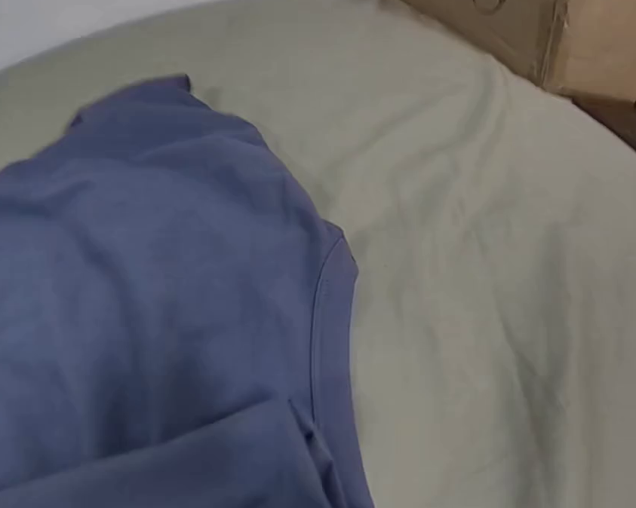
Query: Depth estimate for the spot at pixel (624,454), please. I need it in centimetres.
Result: Approximately 15.5 cm
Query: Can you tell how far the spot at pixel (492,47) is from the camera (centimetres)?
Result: Approximately 51.8 cm
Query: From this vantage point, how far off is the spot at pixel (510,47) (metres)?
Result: Approximately 0.484 m
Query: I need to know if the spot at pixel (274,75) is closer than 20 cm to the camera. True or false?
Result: False
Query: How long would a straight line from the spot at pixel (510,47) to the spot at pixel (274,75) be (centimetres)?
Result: Approximately 29.8 cm
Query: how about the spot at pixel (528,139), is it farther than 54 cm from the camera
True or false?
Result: False
